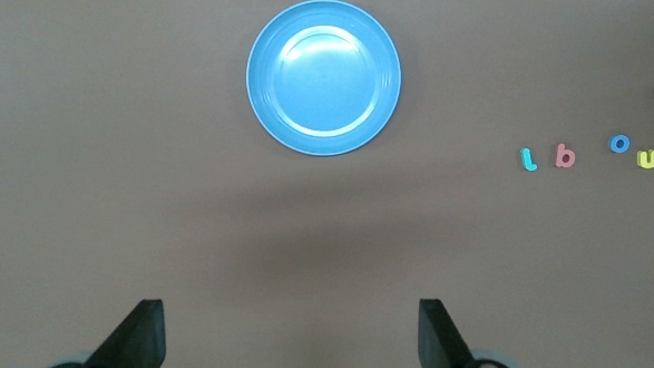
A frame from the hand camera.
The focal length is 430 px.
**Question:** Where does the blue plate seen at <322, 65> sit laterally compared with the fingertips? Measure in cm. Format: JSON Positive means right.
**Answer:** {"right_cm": 1.3}

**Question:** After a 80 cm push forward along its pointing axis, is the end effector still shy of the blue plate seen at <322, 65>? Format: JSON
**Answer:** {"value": false}

